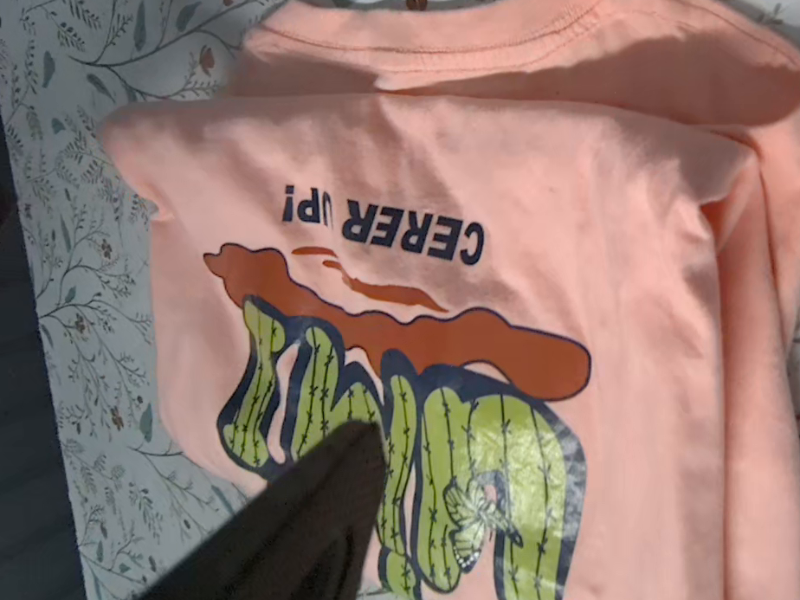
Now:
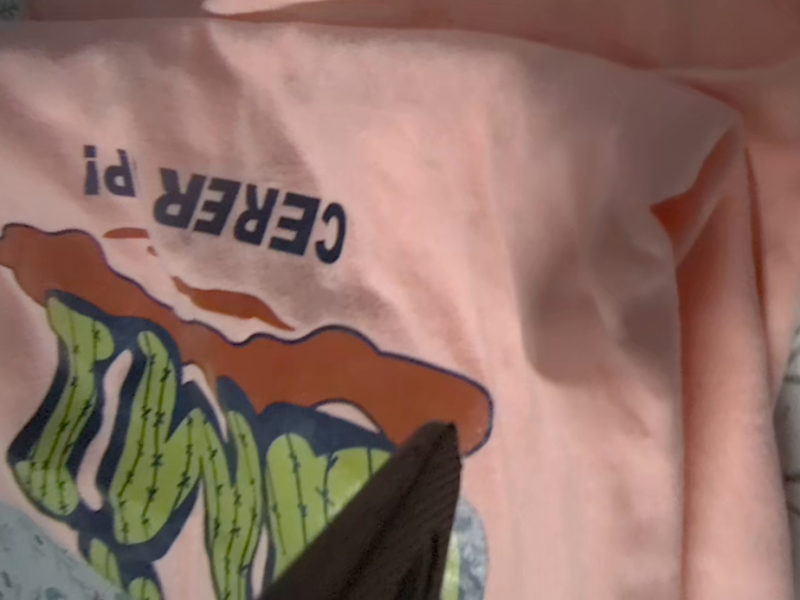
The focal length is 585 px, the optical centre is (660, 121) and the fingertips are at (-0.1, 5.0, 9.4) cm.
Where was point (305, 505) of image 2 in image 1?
[453, 440]
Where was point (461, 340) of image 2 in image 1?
[569, 314]
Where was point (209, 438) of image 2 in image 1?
[367, 403]
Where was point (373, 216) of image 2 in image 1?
[506, 229]
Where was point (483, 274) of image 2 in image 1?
[587, 263]
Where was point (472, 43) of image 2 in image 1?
[581, 110]
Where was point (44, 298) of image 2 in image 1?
[242, 301]
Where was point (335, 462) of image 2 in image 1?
[477, 406]
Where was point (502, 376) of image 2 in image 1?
[599, 335]
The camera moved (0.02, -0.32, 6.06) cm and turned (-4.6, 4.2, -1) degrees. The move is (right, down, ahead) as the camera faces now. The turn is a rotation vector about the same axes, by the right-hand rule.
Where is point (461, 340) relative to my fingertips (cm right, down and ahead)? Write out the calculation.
Match in image 1: (569, 314)
Lens distortion: small
Without the rotation = (569, 314) rotated by (4.6, -4.2, 1) degrees = (524, 264)
Shift in y = 264 − 340 = -76 px
Pixels from centre = 264 − 121 = 143 px
Depth = (focal length × move down − pixels from centre × move ahead) ÷ shift = (585 × (-0.32) − 143 × 6.06) ÷ (-76) = (-187.2 − 866.58) ÷ (-76) = -1053.78 ÷ (-76) = 13.9 cm
Right of the camera ≈ -4.7 cm
Down from the camera ≈ 4.9 cm
Offset = (right, down, depth) − fingertips = (-4.7, 4.9, 13.9) − (-0.1, 5.0, 9.4) = (-4.6, -0.1, 4.5) cm
If I closed now, would that point be between the fingertips? no
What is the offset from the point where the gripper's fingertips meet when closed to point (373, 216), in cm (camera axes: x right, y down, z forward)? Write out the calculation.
Match in image 1: (506, 229)
Lens distortion: small
Without the rotation = (506, 229) rotated by (4.6, -4.2, 1) degrees = (460, 180)
Shift in x = 460 − 373 = 87 px
Pixels from centre = 460 − 660 = -200 px
Depth = (focal length × move right − pixels from centre × move ahead) ÷ shift = (585 × 0.02 − (-200) × 6.06) ÷ 87 = (11.7 − (-1212)) ÷ 87 = 1223.7 ÷ 87 = 14.1 cm
Right of the camera ≈ -6.9 cm
Down from the camera ≈ 2.1 cm
Offset = (right, down, depth) − fingertips = (-6.9, 2.1, 14.1) − (-0.1, 5.0, 9.4) = (-6.8, -2.9, 4.7) cm
If I closed now, would that point be between the fingertips? no
